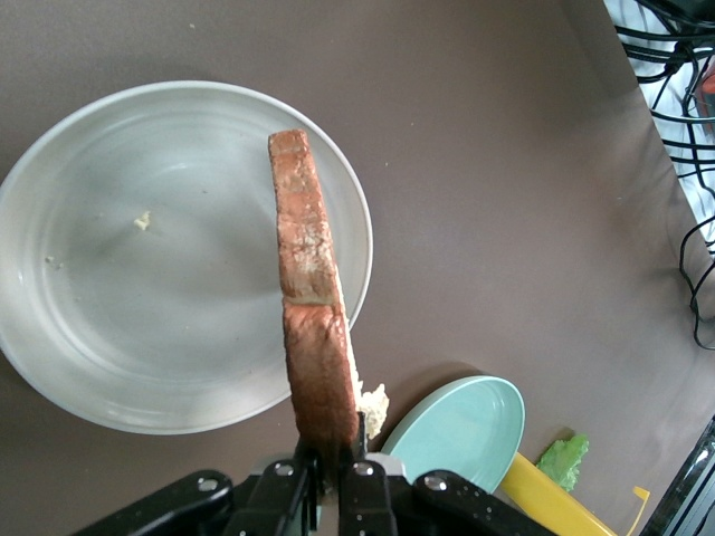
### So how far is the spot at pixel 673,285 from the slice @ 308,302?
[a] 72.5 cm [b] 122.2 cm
[a] 72.5 cm

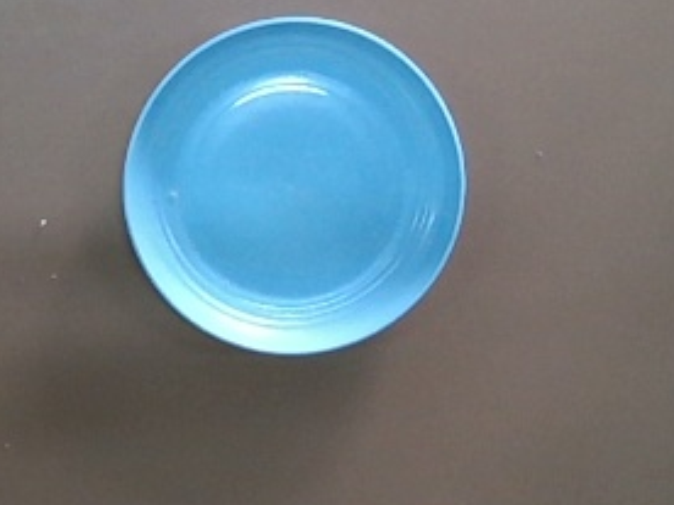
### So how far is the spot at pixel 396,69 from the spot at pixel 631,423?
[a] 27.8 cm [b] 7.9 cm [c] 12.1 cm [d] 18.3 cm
[a] 27.8 cm

